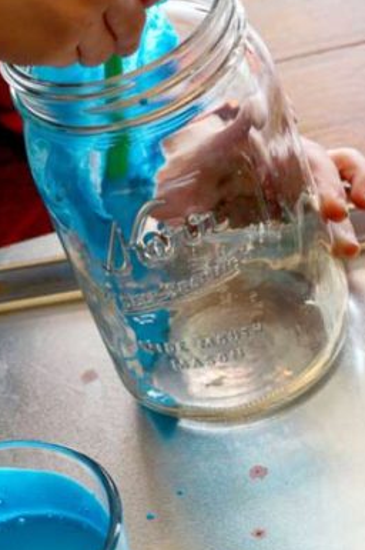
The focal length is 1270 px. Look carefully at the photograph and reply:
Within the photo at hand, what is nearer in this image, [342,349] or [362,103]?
[342,349]

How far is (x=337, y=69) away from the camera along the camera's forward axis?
0.60 m

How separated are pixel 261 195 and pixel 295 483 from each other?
10cm

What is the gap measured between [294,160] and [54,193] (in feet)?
0.30

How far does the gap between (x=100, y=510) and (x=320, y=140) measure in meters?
0.23

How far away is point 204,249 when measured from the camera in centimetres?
45

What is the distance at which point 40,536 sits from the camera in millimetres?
411

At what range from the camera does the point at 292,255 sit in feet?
1.56

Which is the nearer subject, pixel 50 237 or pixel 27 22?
pixel 27 22

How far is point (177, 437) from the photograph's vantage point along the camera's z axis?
1.53ft

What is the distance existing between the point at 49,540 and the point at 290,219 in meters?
0.14

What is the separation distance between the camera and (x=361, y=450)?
44 centimetres

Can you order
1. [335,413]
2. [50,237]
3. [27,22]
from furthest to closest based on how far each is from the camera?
[50,237] > [335,413] > [27,22]

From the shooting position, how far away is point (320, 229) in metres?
0.48

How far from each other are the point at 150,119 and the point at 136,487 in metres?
0.13

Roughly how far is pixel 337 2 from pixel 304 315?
0.73 ft

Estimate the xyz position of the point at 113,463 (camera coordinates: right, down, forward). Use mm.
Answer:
(-25, 68, 465)

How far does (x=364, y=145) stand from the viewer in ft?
1.82

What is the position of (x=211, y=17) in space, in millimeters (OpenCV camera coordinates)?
(9, -82, 402)

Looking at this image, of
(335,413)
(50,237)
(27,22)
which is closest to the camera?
(27,22)

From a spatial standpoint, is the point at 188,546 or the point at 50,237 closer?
the point at 188,546

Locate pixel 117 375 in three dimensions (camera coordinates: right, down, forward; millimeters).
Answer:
(-25, 38, 494)

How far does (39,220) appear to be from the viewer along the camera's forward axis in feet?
1.91
